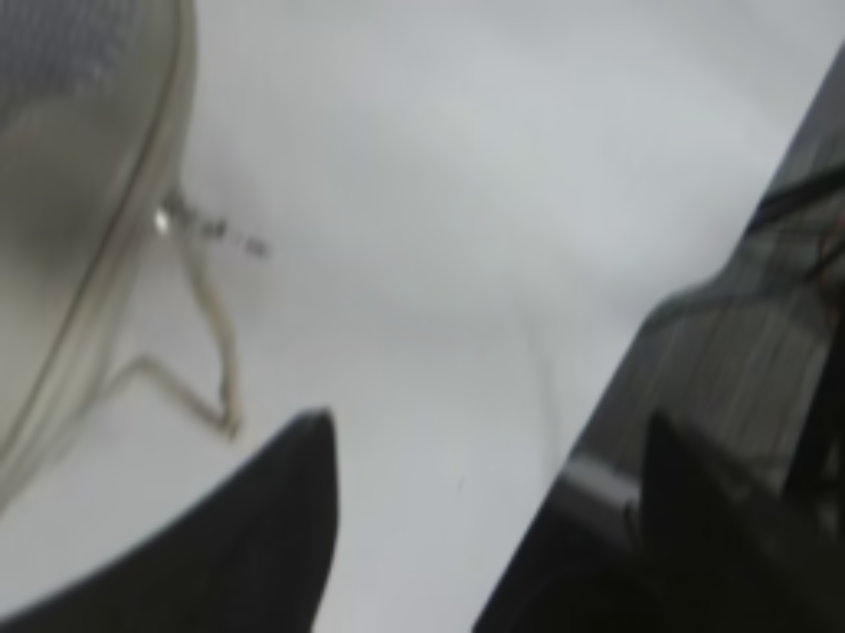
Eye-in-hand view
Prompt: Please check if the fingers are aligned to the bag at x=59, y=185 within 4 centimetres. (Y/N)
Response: N

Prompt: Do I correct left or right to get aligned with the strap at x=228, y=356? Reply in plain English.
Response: Horizontally, the strap at x=228, y=356 is offset from the gripper to the left.

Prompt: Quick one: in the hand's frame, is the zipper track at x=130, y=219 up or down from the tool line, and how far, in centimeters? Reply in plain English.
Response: In the eye-in-hand camera, the up/down gap between the gripper's aim and the zipper track at x=130, y=219 is 2.9 centimetres up.

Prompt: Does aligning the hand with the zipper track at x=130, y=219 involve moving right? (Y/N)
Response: N

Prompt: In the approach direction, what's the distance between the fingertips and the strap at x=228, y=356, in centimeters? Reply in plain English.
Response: The approach-axis offset between the TCP and the strap at x=228, y=356 is 15.5 centimetres.

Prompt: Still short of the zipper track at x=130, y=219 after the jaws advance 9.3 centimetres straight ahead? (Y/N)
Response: N

